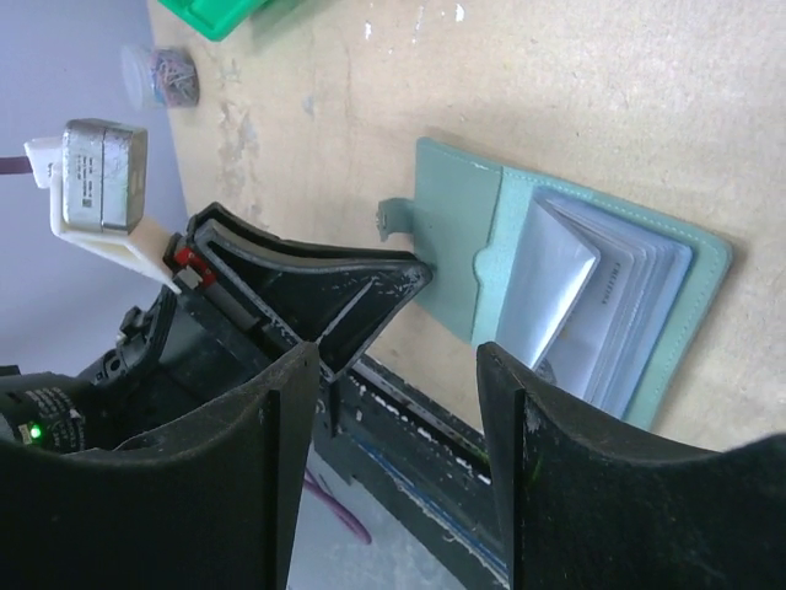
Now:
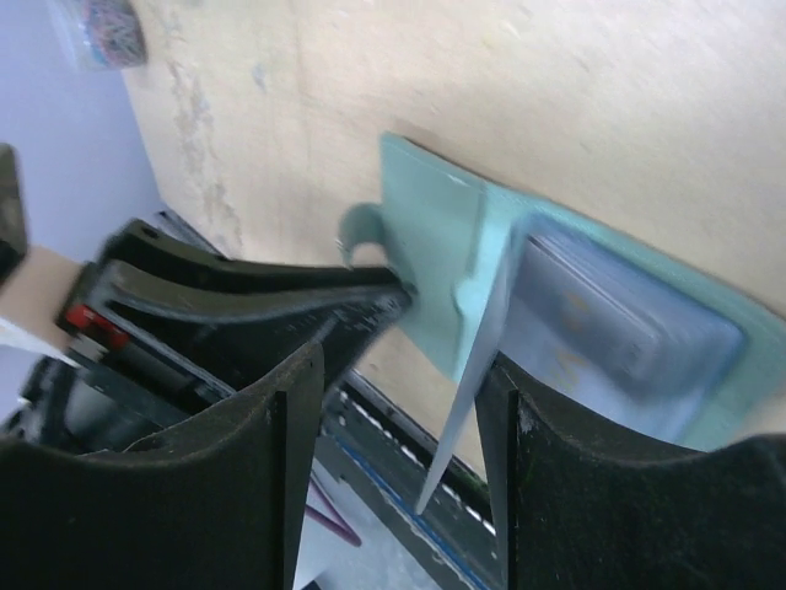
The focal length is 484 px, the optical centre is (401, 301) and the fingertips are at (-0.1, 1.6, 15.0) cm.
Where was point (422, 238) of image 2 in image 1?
[447, 220]
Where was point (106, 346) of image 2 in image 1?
[202, 278]
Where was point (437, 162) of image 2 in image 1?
[464, 155]
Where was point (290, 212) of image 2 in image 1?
[326, 220]
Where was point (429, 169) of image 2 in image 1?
[456, 160]
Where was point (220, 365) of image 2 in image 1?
[286, 312]
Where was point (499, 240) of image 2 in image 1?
[513, 211]
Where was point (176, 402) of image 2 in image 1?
[247, 334]
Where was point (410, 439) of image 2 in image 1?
[426, 423]
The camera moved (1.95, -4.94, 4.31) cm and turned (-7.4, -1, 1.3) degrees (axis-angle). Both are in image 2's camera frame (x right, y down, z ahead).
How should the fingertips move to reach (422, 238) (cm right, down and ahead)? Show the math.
Match in image 1: (447, 220)
Lens distortion: small
Corrected for the turn = (447, 220) rotated by (7.4, 1, -1.3) degrees = (454, 153)
Parallax in y = 153 - 238 = -85 px
Pixels from centre = 153 - 301 = -148 px
Depth = (focal length × move down - pixels from centre × move ahead) / parallax = (484 × (-4.94) - (-148) × 4.31) / (-85) = (-2390.96 - (-637.88)) / (-85) = -1753.08 / (-85) = 20.6 cm
Right of the camera = (x - centre x) × depth / focal length = (422 - 401) × 20.6 / 484 = 0.9 cm
Down from the camera = (y - centre y) × depth / focal length = (238 - 301) × 20.6 / 484 = -2.7 cm
Offset = (right, down, depth) - fingertips = (0.9, -2.7, 20.6) - (-0.1, 1.6, 15.0) = (1.0, -4.3, 5.6) cm
Would closing now pinch that exact spot? no
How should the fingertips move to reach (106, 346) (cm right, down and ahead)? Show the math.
Match in image 1: (202, 278)
Lens distortion: small
Corrected for the turn = (202, 278) rotated by (7.4, 1, -1.3) degrees = (208, 219)
Parallax in y = 219 - 346 = -127 px
Pixels from centre = 219 - 301 = -82 px
Depth = (focal length × move down - pixels from centre × move ahead) / parallax = (484 × (-4.94) - (-82) × 4.31) / (-127) = (-2390.96 - (-353.42)) / (-127) = -2037.54 / (-127) = 16.0 cm
Right of the camera = (x - centre x) × depth / focal length = (106 - 401) × 16.0 / 484 = -9.8 cm
Down from the camera = (y - centre y) × depth / focal length = (346 - 301) × 16.0 / 484 = 1.5 cm
Offset = (right, down, depth) - fingertips = (-9.8, 1.5, 16.0) - (-0.1, 1.6, 15.0) = (-9.7, -0.1, 1.0) cm
Would closing now pinch that exact spot? no
